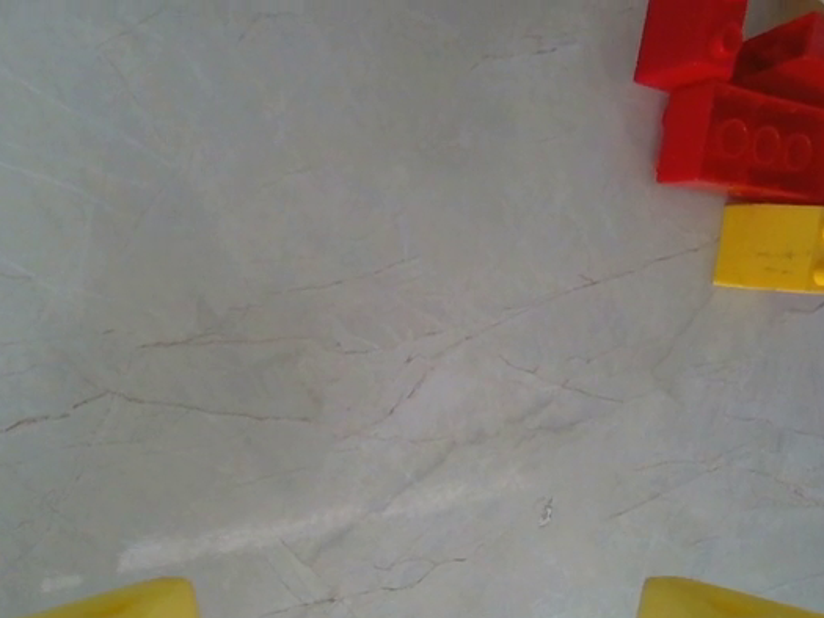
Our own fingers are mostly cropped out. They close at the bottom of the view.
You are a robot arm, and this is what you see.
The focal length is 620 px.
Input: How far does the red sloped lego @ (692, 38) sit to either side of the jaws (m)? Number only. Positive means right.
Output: 0.088
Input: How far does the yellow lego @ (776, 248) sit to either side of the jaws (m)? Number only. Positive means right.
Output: 0.136
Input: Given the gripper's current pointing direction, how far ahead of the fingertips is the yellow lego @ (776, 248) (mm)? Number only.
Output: 159
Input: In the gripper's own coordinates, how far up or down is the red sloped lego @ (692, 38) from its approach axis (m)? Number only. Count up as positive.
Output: 0.084
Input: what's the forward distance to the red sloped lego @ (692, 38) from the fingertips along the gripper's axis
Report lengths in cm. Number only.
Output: 15.1
